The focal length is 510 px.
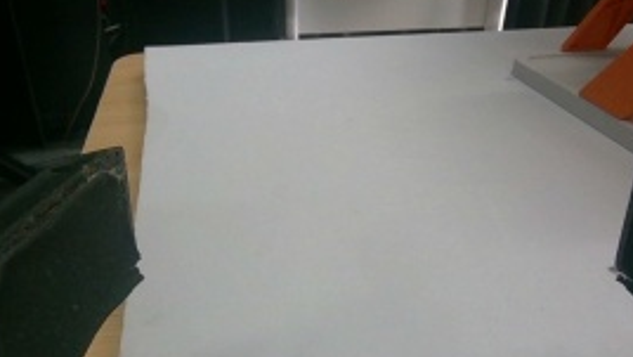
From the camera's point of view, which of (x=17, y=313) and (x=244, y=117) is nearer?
(x=17, y=313)

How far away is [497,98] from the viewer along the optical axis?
0.338m

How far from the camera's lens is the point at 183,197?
0.781ft

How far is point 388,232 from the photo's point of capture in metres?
0.215

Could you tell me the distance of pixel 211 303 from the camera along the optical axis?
0.593ft

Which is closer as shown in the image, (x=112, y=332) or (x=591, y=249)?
(x=112, y=332)

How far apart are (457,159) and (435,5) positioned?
145.4 centimetres

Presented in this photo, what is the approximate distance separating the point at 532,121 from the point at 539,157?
0.046 m

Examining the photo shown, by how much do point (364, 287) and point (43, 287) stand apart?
0.133 m

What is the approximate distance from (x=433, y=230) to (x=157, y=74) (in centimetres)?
24.9

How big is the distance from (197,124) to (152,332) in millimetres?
156

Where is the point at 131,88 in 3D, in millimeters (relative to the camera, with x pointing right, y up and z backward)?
(-142, 69, -394)

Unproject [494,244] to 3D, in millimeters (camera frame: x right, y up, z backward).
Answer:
(72, -27, -208)

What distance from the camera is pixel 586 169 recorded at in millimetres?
258

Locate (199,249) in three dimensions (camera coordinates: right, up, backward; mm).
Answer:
(-46, -28, -206)

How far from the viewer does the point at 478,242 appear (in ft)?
0.688

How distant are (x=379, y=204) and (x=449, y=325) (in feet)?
0.239

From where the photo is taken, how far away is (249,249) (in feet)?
0.677

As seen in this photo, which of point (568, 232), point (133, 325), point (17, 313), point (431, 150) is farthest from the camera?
point (431, 150)

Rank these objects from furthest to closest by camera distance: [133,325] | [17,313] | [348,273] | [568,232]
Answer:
1. [568,232]
2. [348,273]
3. [133,325]
4. [17,313]

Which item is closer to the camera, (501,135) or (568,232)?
(568,232)

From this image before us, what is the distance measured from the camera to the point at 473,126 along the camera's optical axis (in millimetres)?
300

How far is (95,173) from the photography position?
0.270 feet
